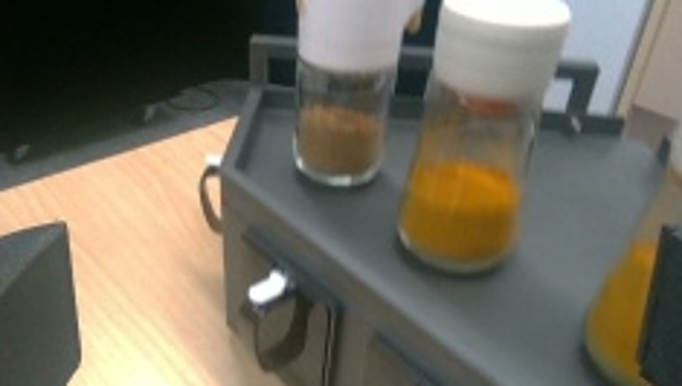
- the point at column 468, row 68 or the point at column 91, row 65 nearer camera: the point at column 468, row 68
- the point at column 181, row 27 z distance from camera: 1.85 m
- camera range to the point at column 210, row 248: 0.55 m
